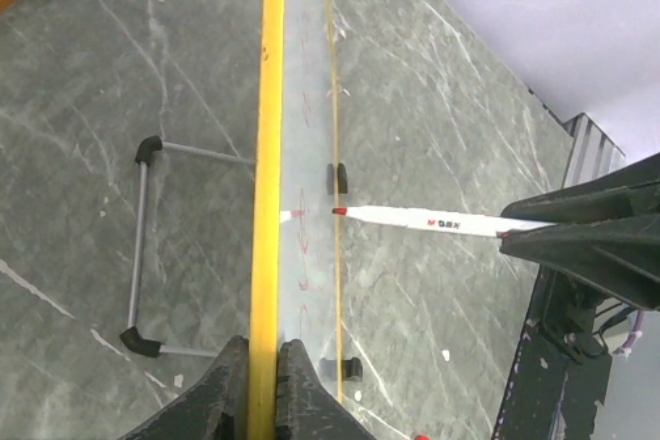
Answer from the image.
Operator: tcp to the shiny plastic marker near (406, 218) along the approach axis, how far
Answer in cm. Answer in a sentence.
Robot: The forward distance from the fingertips along the gripper's pointing direction to the shiny plastic marker near (406, 218) is 11.0 cm.
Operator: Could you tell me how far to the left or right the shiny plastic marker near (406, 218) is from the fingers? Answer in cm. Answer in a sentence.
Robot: Laterally, the shiny plastic marker near (406, 218) lies away from the gripper tips by 5.9 cm right.
